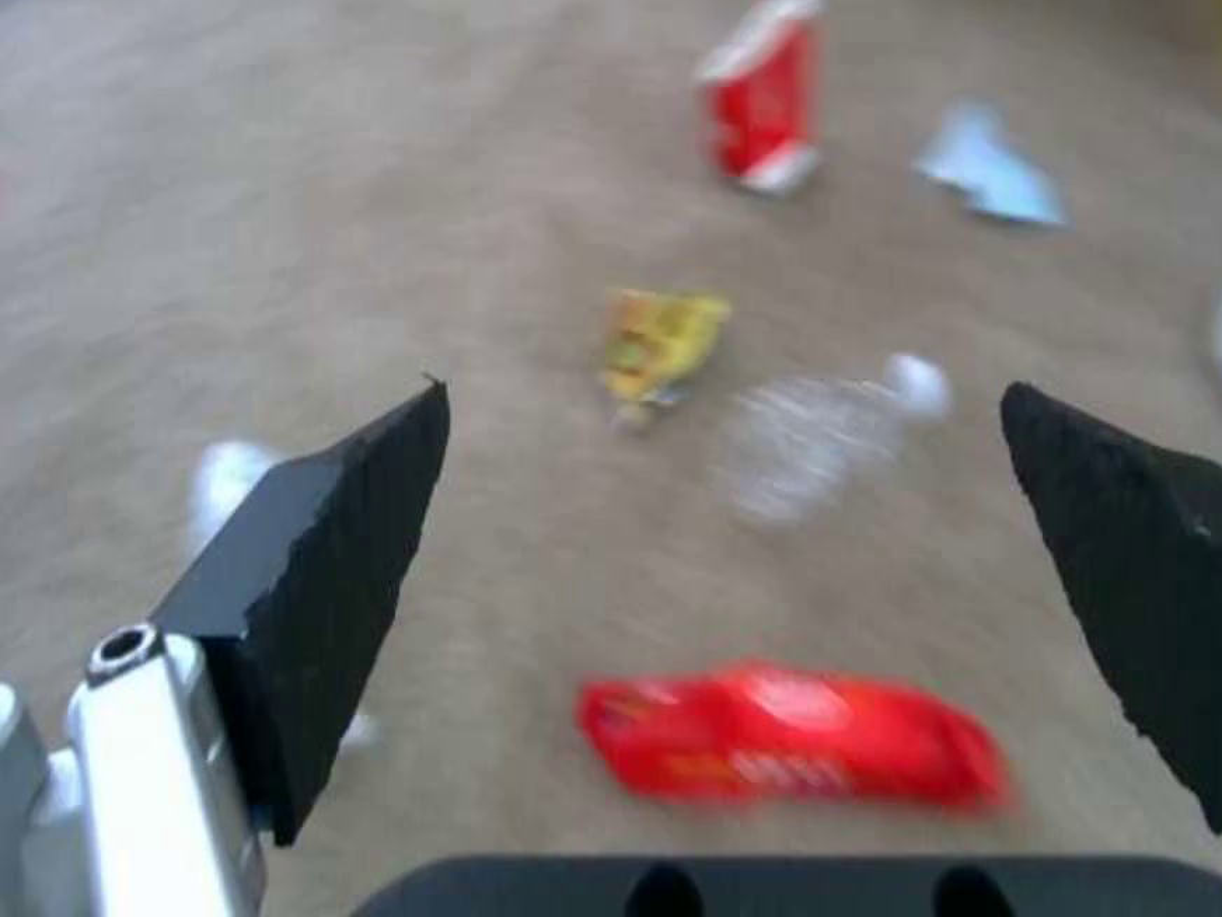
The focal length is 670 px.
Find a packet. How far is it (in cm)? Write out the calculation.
Pixel: (793, 734)
Edges: (581, 729), (997, 745)
Apparent size = sqrt((997 - 581)**2 + (745 - 729)**2) = 416 px
True size ~ 21.1 cm
Depth = focal length * true size / apparent size = 670 * 21.1 / 416 = 34.0 cm
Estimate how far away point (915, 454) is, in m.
0.463
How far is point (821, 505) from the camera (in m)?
0.436
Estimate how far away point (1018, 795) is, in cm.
35.3
